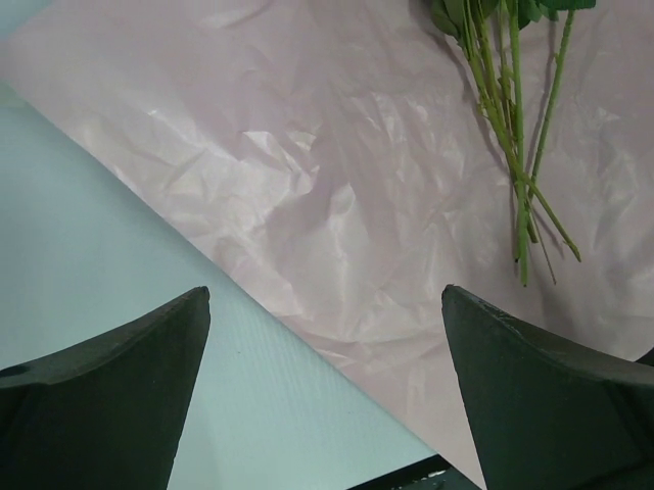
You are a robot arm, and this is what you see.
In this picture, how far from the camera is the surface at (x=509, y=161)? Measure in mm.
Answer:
346 mm
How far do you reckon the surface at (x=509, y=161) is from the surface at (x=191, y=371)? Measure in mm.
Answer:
317 mm
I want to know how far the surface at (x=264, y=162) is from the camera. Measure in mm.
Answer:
258 mm
